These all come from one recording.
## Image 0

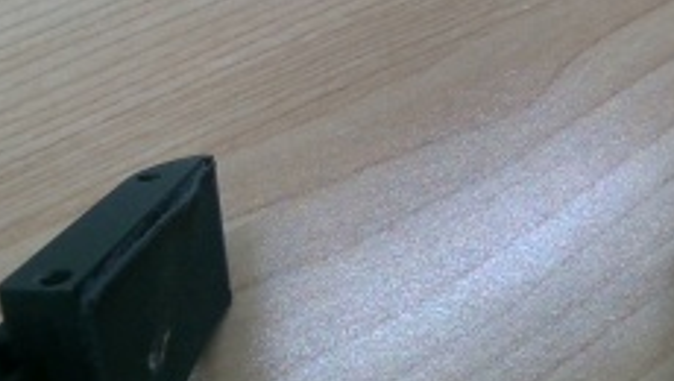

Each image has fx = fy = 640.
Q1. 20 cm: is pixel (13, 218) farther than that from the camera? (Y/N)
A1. N

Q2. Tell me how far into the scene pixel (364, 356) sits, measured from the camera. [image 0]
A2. 9.8 cm

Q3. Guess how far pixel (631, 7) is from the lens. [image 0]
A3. 12.1 cm

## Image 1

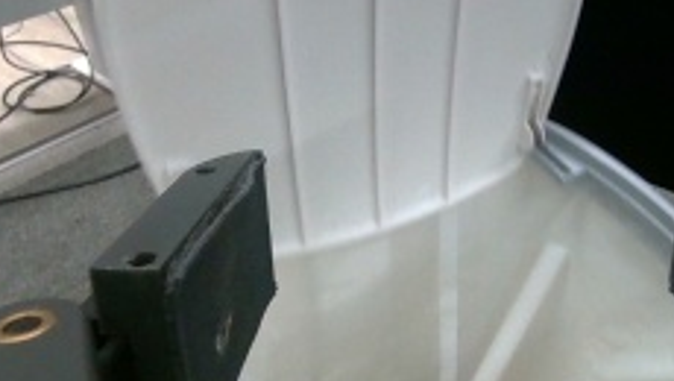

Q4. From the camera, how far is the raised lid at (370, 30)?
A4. 21.4 cm

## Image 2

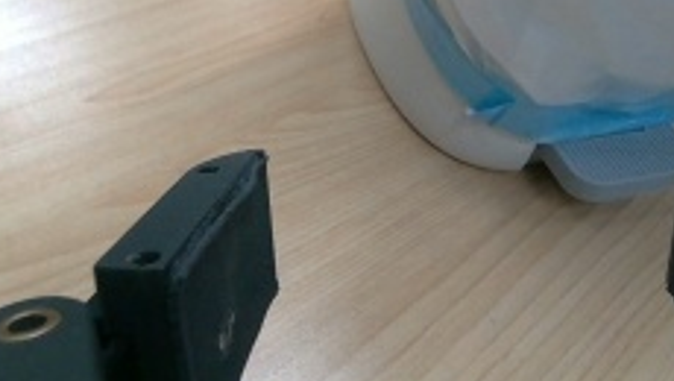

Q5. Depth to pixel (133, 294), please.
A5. 7.6 cm

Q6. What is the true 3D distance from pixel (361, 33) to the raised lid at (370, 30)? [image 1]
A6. 0.3 cm

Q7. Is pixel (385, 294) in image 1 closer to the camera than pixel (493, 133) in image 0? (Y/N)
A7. N

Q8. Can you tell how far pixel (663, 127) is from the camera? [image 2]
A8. 27.3 cm

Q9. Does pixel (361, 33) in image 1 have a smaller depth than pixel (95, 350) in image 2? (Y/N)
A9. N

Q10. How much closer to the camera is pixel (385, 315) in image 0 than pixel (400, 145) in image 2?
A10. 19.0 cm

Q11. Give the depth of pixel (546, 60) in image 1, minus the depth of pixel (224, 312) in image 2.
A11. 16.0 cm

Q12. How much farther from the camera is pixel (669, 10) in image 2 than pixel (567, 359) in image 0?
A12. 8.9 cm

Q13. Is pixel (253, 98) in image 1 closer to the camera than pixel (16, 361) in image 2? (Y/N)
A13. N

